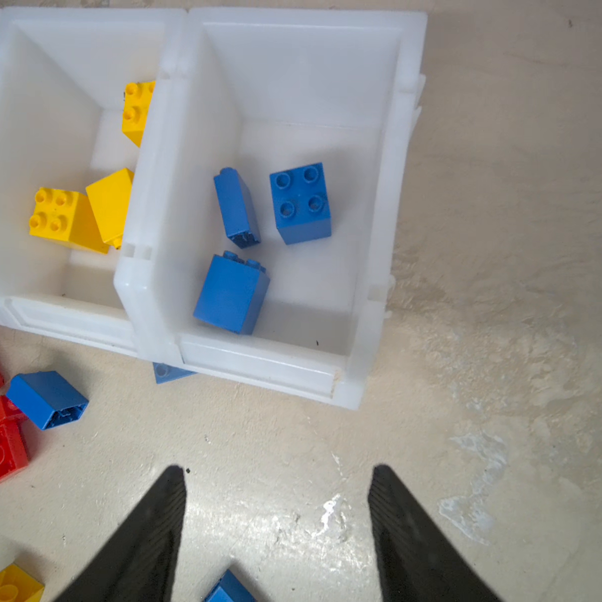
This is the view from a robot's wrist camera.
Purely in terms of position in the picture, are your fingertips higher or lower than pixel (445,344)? lower
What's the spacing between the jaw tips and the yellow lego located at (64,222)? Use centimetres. ~21.1 centimeters
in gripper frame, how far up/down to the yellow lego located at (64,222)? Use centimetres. up: 2.8 centimeters
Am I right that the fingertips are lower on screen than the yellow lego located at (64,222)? yes
